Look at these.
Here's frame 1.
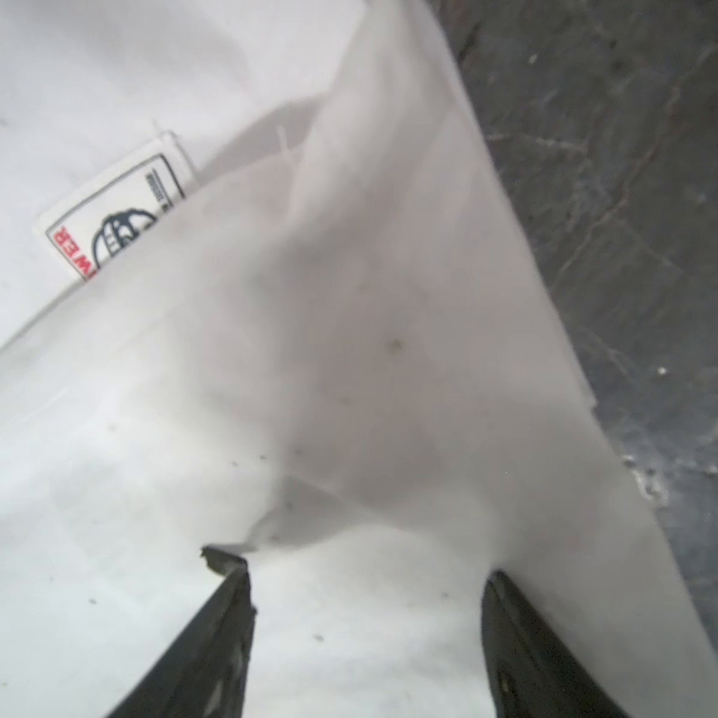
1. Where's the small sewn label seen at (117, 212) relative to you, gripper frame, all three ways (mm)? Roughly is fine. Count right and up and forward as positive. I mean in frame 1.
(-55, 74, 32)
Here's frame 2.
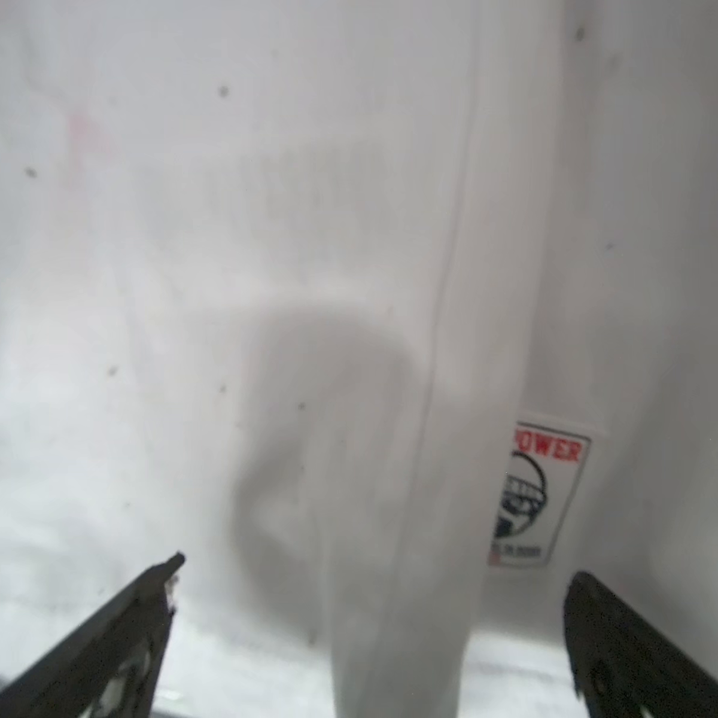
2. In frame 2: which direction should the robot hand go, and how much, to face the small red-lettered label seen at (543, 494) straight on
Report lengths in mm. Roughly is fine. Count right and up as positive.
(44, 13)
